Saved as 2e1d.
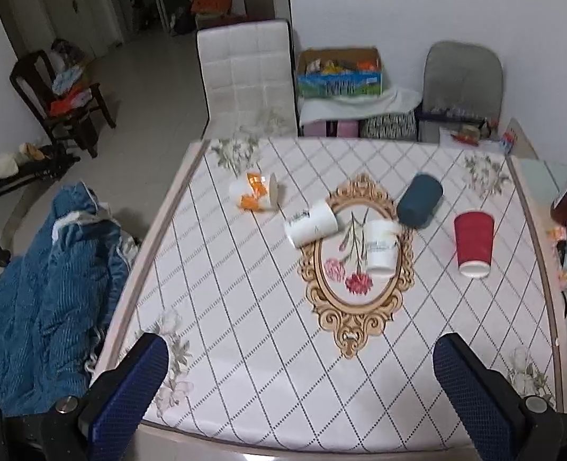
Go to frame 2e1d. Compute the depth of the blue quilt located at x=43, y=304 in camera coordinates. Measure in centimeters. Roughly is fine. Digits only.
86
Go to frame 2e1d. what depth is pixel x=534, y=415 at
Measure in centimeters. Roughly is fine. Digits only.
6
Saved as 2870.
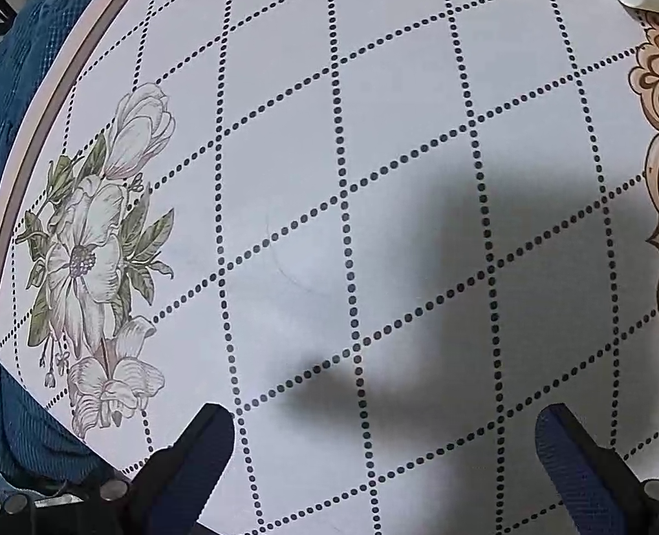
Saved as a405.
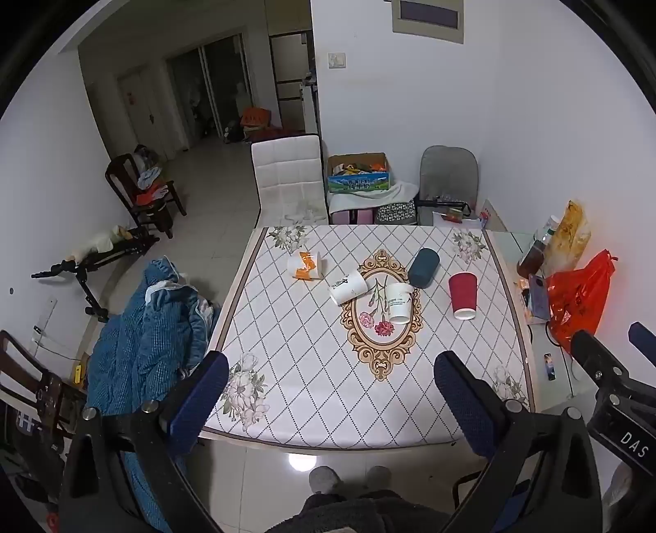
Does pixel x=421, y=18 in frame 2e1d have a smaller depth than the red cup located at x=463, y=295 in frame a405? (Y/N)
N.
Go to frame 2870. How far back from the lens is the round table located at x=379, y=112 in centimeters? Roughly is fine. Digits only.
16
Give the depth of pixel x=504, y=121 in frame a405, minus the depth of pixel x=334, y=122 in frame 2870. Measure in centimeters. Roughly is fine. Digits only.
70
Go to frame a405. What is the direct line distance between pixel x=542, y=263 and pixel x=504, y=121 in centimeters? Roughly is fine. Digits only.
82
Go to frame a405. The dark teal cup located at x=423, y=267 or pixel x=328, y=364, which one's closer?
pixel x=328, y=364
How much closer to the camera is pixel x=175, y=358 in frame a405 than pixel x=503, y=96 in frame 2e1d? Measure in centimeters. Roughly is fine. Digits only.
30
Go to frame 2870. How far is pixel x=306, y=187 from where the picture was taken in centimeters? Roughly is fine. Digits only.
17
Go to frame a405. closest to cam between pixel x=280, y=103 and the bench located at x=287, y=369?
bench located at x=287, y=369
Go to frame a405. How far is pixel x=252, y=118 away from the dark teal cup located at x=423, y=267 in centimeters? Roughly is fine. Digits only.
400
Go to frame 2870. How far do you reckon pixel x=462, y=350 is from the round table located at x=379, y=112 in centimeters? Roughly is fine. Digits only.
11
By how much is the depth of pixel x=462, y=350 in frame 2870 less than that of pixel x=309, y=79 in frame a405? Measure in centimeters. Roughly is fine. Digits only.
227
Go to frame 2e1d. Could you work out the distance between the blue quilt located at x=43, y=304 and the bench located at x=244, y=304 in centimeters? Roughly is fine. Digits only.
82
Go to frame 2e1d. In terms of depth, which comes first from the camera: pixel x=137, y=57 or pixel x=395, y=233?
pixel x=395, y=233
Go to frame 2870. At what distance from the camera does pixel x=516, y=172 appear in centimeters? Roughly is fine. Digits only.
15
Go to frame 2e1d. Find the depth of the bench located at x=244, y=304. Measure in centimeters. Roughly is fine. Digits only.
56
